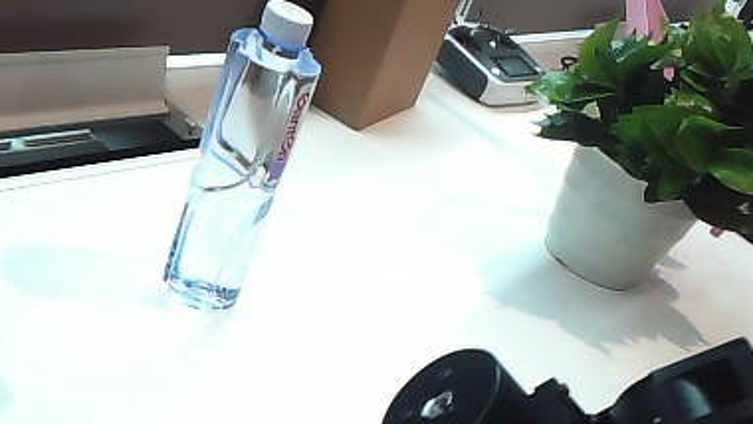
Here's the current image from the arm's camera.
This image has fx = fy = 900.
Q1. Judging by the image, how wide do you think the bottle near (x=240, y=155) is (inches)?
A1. 2.4 in

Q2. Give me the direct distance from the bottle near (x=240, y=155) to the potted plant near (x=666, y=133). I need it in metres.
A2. 0.405 m

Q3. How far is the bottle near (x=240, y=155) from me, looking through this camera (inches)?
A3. 24.2 in

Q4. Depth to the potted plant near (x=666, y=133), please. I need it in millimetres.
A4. 804 mm

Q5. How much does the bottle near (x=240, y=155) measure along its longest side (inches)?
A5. 9.2 in

